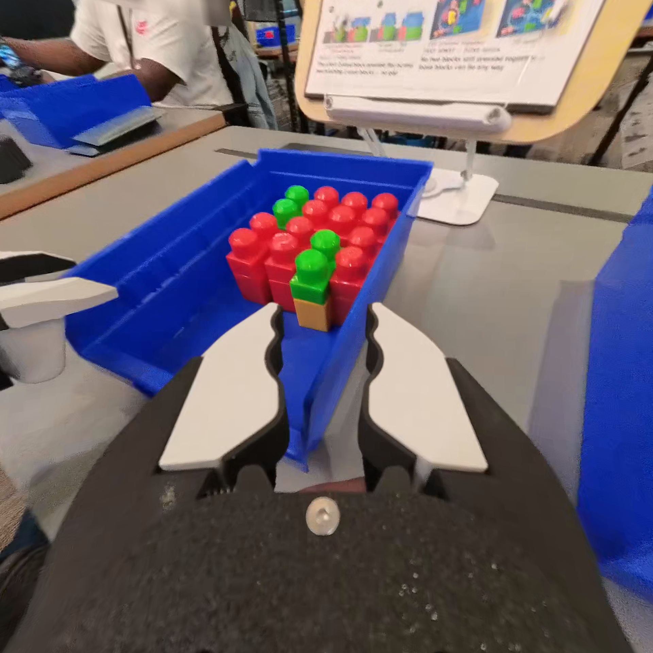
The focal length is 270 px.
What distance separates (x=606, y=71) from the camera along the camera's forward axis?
0.234 meters

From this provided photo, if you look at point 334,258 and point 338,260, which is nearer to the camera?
point 338,260

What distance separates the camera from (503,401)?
217 millimetres

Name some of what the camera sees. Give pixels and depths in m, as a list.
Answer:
- white shirt [152, 46]: 0.915 m
- white stand [455, 198]: 0.424 m

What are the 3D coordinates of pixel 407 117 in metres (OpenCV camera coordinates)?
(0.090, -0.231, 0.303)

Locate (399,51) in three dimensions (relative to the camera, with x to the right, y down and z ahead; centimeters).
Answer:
(8.1, -30.3, 30.2)

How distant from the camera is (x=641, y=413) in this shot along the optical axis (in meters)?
0.138

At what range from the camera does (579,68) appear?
0.240 meters

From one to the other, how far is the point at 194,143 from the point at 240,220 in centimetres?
57.3

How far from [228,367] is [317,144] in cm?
70.8

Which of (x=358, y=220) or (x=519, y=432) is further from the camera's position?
(x=358, y=220)

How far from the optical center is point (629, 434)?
0.142 metres

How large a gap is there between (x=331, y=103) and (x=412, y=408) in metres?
0.401

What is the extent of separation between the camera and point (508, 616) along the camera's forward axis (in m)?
0.039

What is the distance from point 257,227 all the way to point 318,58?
25.9 cm

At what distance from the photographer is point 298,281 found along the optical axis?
9.39 inches

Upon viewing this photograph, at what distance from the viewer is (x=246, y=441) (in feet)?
0.215

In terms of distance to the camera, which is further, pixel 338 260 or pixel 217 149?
pixel 217 149
